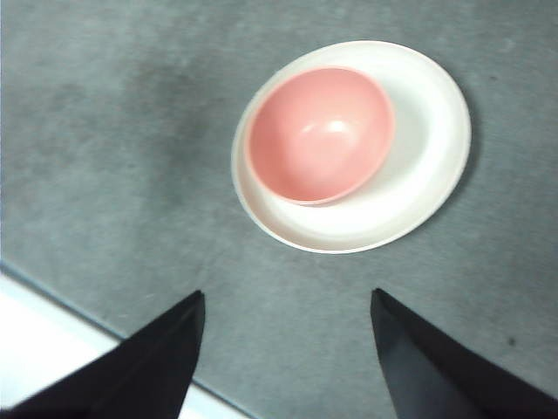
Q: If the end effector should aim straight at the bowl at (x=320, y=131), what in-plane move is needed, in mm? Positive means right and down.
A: +33, -4
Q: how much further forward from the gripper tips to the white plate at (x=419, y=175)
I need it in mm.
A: 215
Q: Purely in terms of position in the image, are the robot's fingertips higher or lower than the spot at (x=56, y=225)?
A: lower
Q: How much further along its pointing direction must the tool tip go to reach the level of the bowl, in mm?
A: 275
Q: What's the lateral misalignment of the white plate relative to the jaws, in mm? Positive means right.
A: +112
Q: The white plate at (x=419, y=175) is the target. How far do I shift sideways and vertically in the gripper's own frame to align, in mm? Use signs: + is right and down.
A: +112, +22
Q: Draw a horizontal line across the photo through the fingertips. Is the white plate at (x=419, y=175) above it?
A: yes
